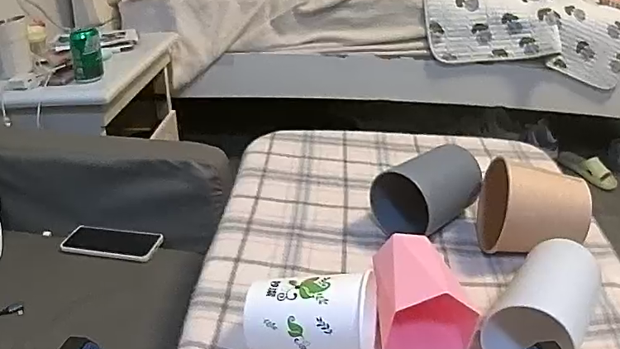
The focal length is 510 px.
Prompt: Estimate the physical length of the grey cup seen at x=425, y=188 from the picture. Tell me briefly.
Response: Probably 116 mm.

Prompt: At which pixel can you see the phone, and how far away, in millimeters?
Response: x=112, y=245, 768 mm

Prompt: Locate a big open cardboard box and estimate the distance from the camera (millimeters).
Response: I can't answer that: there isn't a big open cardboard box in the photo.

